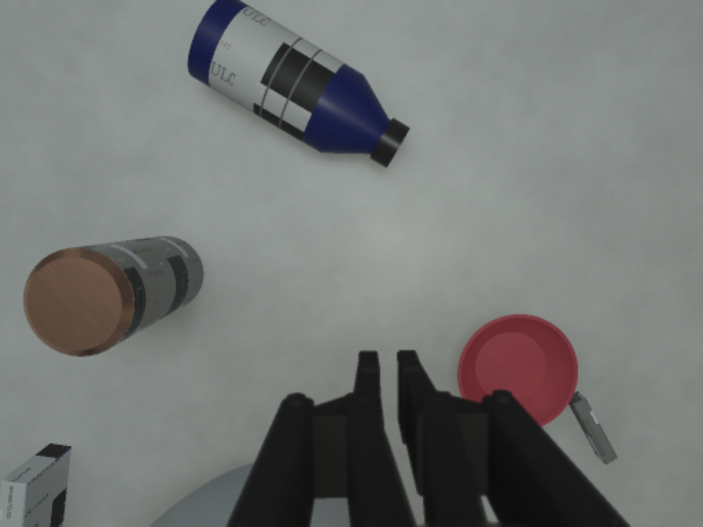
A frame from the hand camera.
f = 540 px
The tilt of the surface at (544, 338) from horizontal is 47°.
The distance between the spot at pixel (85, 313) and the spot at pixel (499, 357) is 273 millimeters.
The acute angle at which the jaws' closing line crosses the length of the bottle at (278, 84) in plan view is 31°.
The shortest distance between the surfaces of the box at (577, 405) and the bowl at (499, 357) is 9 millimeters.
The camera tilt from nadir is 6°.
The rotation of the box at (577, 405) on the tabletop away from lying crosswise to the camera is 61°.
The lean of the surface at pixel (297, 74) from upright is 85°.
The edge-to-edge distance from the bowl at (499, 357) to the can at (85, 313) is 188 millimeters.
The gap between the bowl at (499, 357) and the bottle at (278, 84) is 126 millimeters.
